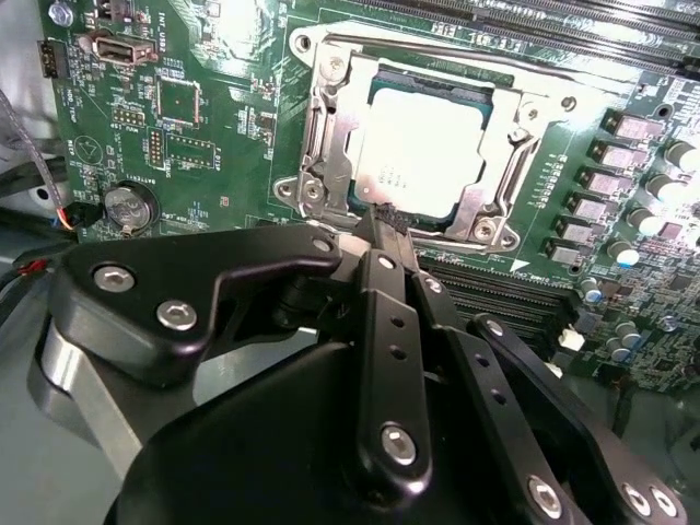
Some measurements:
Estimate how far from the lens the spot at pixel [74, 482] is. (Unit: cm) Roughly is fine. 13
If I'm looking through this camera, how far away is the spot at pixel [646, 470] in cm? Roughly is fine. 9
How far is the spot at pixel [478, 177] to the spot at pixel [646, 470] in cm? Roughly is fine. 10
